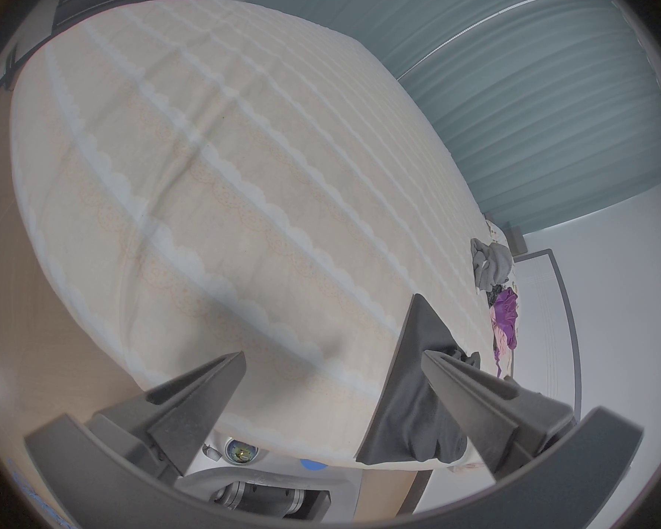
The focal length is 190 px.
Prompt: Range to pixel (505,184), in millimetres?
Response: 1148 mm.

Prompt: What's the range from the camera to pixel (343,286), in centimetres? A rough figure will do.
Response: 19 cm.

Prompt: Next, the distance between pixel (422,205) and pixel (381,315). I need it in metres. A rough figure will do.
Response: 0.27 m.

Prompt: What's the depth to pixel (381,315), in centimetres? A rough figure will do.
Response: 21 cm.

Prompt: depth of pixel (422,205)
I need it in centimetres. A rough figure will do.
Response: 37 cm.

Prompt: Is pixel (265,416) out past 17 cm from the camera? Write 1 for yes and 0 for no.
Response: 0

